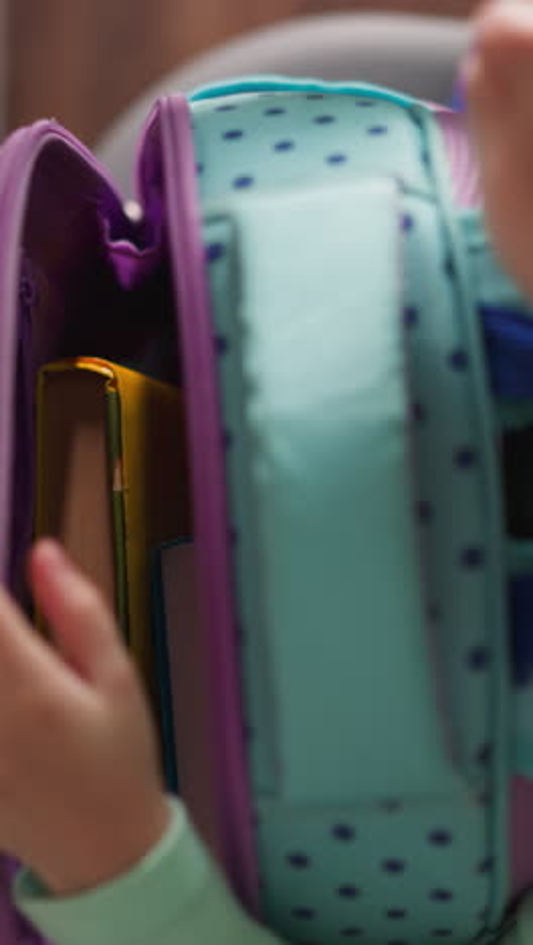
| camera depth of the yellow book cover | 0.605 metres |
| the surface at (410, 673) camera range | 0.515 metres |
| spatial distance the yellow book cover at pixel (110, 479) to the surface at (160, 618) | 0.059 metres |
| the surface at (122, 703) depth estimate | 0.527 metres |
